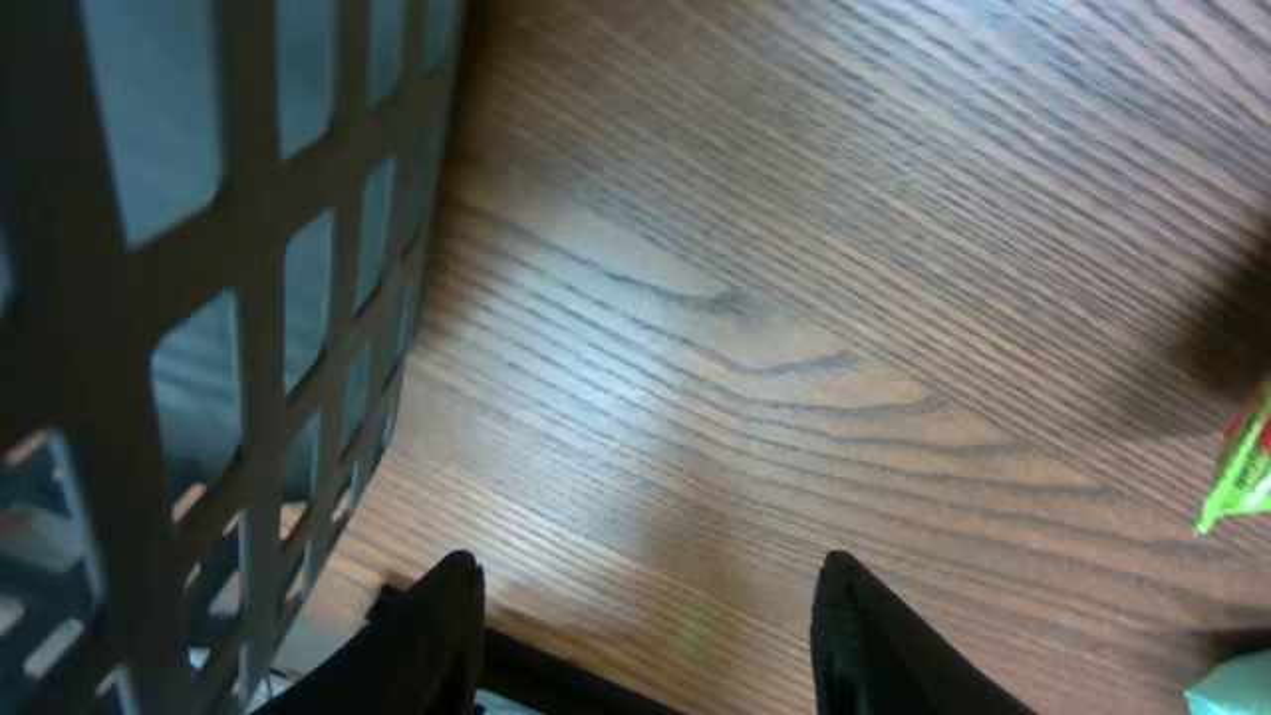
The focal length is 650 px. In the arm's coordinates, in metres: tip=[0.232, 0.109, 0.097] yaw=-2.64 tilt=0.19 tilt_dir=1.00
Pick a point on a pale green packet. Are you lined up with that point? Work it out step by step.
Pale green packet: pixel (1234, 499)
Spot straight below the gripper: (701, 277)
Error right in the image ≈ 0.138 m
Error up in the image ≈ -0.032 m
Image right, in the arm's axes = (cos(yaw), sin(yaw)) = (cos(-2.64), sin(-2.64)) = (-0.877, -0.481)
Image up, in the arm's axes = (-sin(yaw), cos(yaw)) = (0.481, -0.877)
Move = error right * image right + error up * image up = 0.138 * (-0.877, -0.481) + (-0.032) * (0.481, -0.877) = (-0.136, -0.038) m
Goal = tip + move = (0.232, 0.109) + (-0.136, -0.038) = (0.096, 0.071) m
Length of the move = sqrt((-0.136)^2 + (-0.038)^2) = 0.141 m
Lined up (within 0.02 m)? 0.141 >= 0.02, so no
